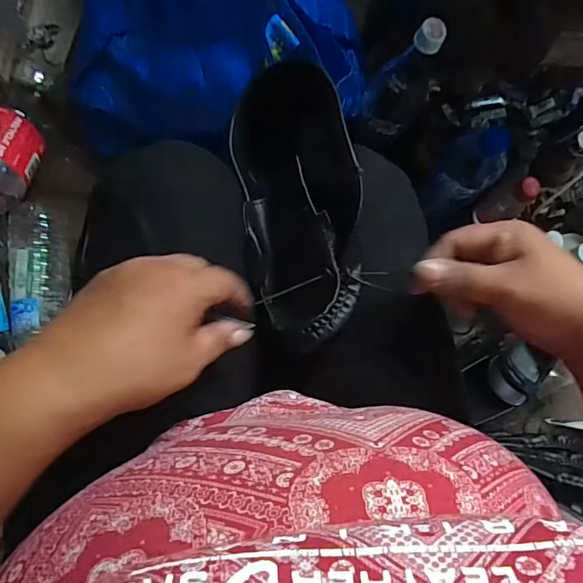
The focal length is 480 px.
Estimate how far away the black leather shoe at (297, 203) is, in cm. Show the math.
Edges: (276, 62), (330, 337)
Physical size across the line of sight ≈ 21.6 cm
Size in pixels = sqrt((330 - 276)^2 + (337 - 62)^2) = 280 px
Depth = focal length * physical size / size in pixels = 480 * 21.6 / 280 = 37.0 cm
